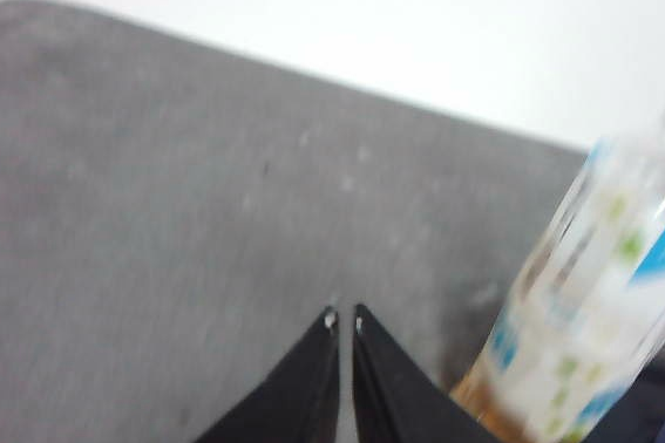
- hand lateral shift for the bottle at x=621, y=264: right 10 cm
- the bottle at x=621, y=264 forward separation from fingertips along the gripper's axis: 8 cm
